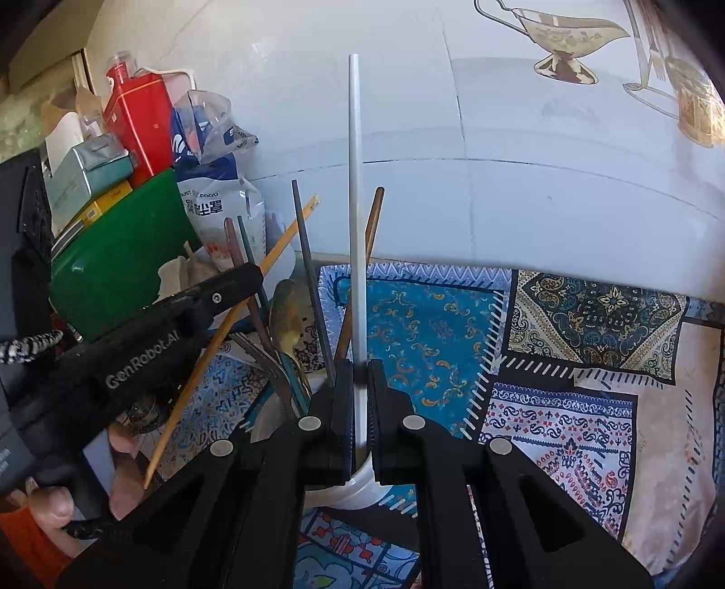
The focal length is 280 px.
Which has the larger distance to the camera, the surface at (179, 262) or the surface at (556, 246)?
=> That's the surface at (179, 262).
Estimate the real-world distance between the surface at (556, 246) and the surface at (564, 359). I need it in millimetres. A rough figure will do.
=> I get 108mm.
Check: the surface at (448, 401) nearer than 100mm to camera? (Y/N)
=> N.
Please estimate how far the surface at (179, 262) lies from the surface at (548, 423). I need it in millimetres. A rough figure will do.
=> roughly 417mm
